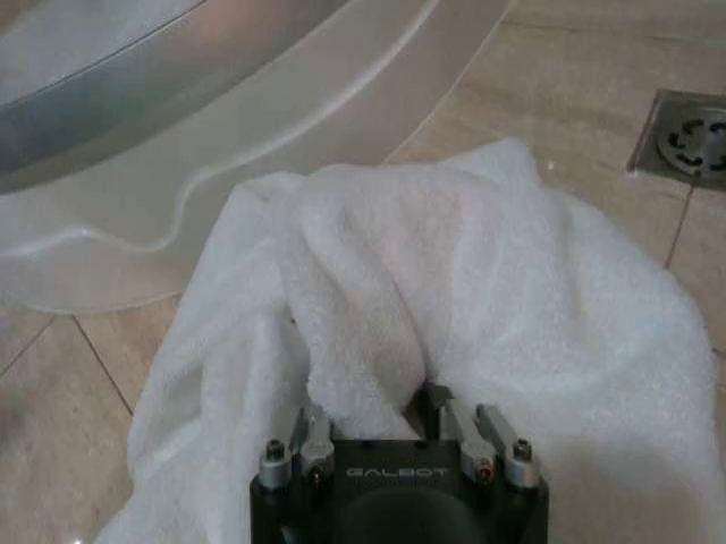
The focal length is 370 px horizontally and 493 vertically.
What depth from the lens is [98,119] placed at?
362 mm

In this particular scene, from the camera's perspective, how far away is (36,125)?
362 millimetres

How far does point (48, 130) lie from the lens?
366 mm

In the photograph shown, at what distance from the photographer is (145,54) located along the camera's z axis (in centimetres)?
34.0

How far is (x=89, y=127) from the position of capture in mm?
366
